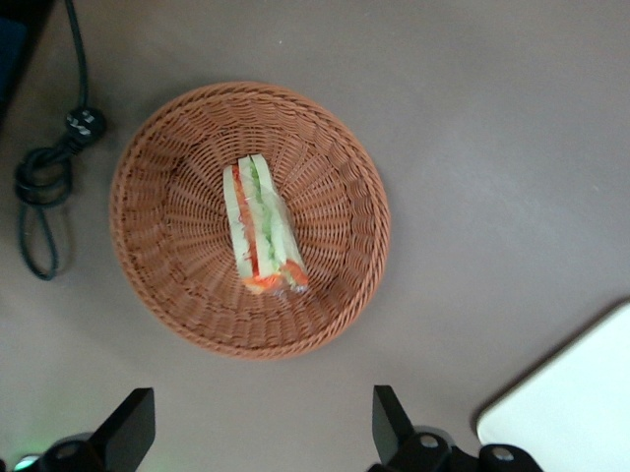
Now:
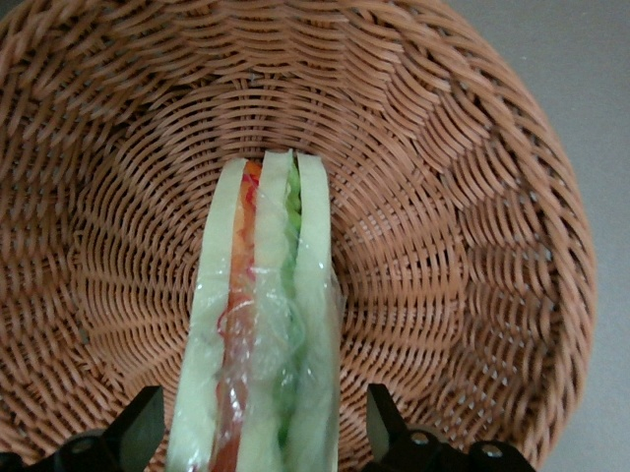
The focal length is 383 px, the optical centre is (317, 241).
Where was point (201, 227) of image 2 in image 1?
[223, 209]
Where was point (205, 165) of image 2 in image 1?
[216, 181]
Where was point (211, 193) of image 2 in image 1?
[222, 192]
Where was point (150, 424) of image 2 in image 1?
on the gripper
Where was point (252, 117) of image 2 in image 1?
[229, 153]
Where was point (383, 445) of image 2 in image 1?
on the gripper
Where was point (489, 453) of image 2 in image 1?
on the gripper
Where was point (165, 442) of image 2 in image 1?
[238, 306]
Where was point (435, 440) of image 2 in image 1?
on the gripper
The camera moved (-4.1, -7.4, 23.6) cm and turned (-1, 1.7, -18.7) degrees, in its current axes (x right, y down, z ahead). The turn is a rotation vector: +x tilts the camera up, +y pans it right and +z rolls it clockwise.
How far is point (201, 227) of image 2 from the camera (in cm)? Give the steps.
Match in image 1: (223, 209)
Lens distortion: small
With the camera's turn undone = (223, 209) rotated by (1, -1.7, 18.7) degrees = (227, 172)
Parallax in y = 172 − 227 = -55 px
Pixels from centre = 172 − 241 = -69 px
Depth = (focal length × move down − pixels from centre × move ahead) / parallax = (383 × (-7.4) − (-69) × 23.6) / (-55) = (-2834.2 − (-1628.4)) / (-55) = -1205.8 / (-55) = 21.9 cm
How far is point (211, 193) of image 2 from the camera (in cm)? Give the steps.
Match in image 1: (222, 192)
Lens distortion: small
With the camera's turn undone = (222, 192) rotated by (1, -1.7, 18.7) degrees = (232, 155)
Parallax in y = 155 − 193 = -38 px
Pixels from centre = 155 − 241 = -86 px
Depth = (focal length × move down − pixels from centre × move ahead) / parallax = (383 × (-7.4) − (-86) × 23.6) / (-38) = (-2834.2 − (-2029.6)) / (-38) = -804.6 / (-38) = 21.2 cm
